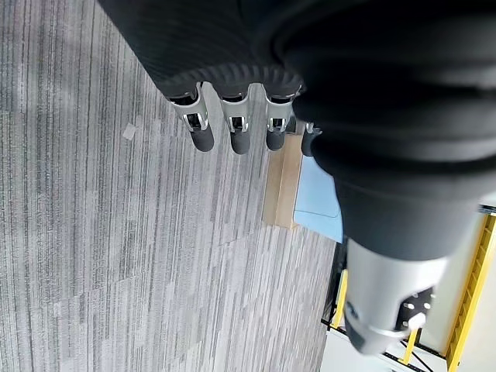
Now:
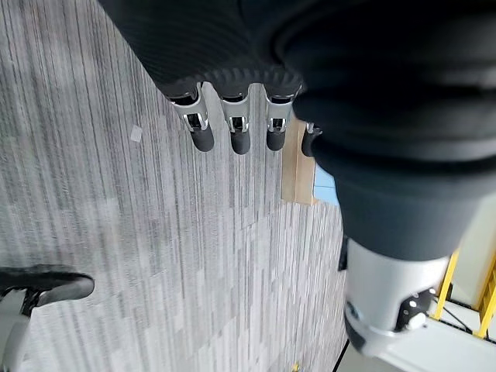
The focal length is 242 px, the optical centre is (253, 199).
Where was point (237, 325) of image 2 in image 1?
[202, 351]
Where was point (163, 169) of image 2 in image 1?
[150, 170]
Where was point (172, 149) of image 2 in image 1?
[162, 153]
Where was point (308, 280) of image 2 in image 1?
[280, 311]
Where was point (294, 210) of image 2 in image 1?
[273, 233]
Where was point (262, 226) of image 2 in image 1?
[240, 246]
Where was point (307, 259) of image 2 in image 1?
[281, 287]
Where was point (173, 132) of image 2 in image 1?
[166, 137]
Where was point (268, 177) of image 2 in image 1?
[251, 197]
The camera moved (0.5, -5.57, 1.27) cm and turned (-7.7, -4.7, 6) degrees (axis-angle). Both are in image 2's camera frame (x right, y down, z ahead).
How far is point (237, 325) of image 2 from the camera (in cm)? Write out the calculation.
Same point in image 1: (202, 351)
Lens distortion: small
Corrected for the turn = (202, 351) rotated by (7.7, 4.7, -6) degrees = (238, 311)
Shift in y = 311 − 325 = -14 px
Pixels from centre = 311 − 199 = 112 px
Depth = (focal length × move down − pixels from centre × move ahead) ÷ shift = (242 × (-5.57) − 112 × 1.27) ÷ (-14) = (-1347.94 − 142.24) ÷ (-14) = -1490.18 ÷ (-14) = 106.4 cm
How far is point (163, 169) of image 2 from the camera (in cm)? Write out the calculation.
Same point in image 1: (150, 170)
Lens distortion: small
Corrected for the turn = (150, 170) rotated by (7.7, 4.7, -6) degrees = (167, 148)
Shift in y = 148 − 169 = -21 px
Pixels from centre = 148 − 199 = -51 px
Depth = (focal length × move down − pixels from centre × move ahead) ÷ shift = (242 × (-5.57) − (-51) × 1.27) ÷ (-21) = (-1347.94 − (-64.77)) ÷ (-21) = -1283.17 ÷ (-21) = 61.1 cm
